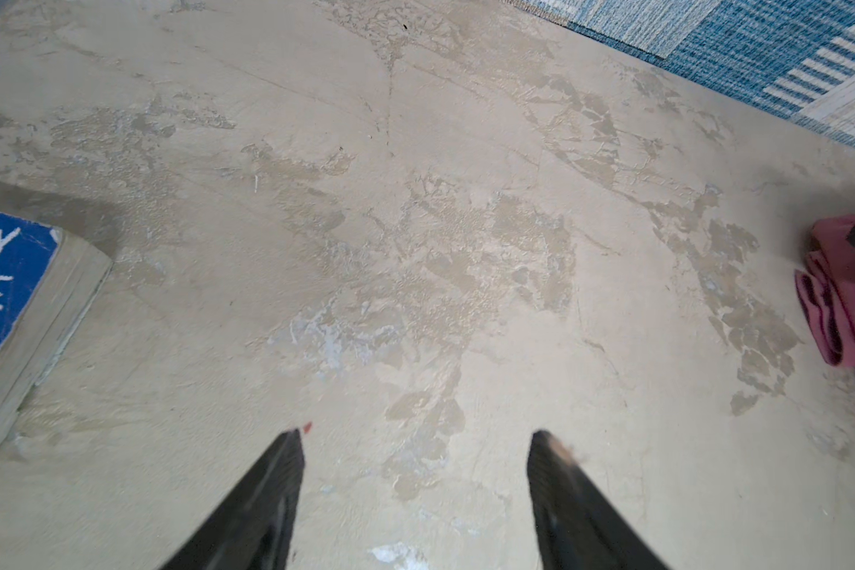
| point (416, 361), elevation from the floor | 0mm |
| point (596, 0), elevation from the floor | 19mm |
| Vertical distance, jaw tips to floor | 130mm |
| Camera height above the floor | 232mm |
